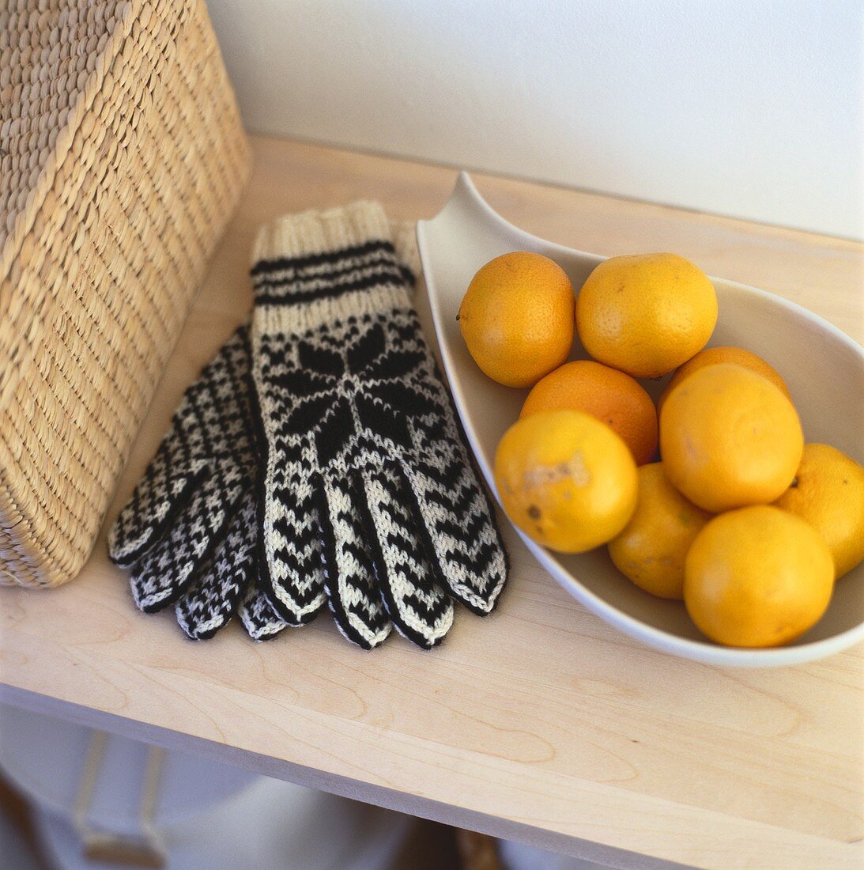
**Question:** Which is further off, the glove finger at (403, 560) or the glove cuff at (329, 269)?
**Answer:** glove cuff

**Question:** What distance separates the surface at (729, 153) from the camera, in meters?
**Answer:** 0.696

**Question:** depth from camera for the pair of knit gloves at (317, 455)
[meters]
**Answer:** 0.615

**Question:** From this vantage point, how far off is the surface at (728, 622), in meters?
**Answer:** 0.490

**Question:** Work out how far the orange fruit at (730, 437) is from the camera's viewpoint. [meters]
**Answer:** 0.497

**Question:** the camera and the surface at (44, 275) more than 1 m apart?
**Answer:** No

